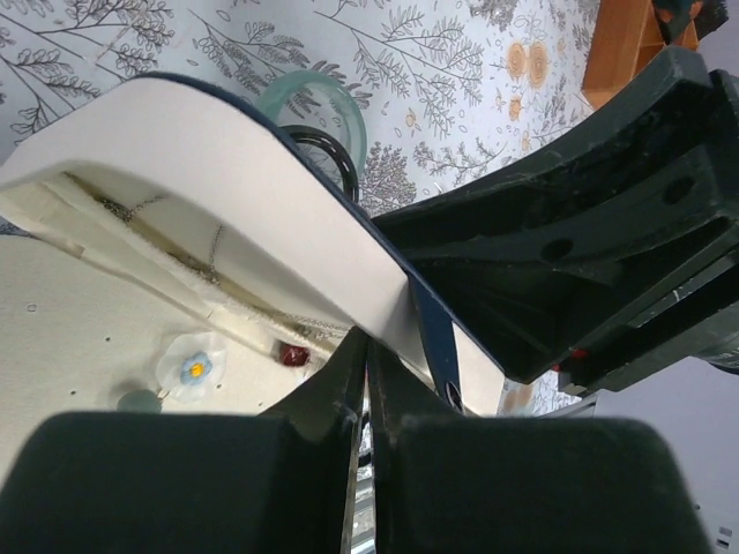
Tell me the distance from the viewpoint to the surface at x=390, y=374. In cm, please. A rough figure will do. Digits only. 10
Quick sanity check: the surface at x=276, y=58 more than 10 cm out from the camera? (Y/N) Y
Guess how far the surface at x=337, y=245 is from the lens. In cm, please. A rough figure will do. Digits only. 10
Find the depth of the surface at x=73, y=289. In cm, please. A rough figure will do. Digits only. 16
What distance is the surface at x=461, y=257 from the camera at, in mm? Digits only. 147
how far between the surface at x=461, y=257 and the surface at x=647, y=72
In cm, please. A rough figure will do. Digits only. 8
